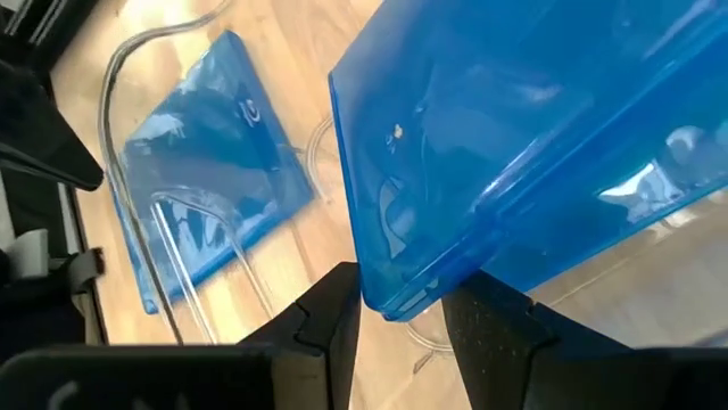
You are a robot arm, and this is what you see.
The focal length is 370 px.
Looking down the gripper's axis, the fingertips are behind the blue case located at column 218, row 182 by 14 centimeters.
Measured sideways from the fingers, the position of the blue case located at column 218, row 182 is 11 centimeters left.
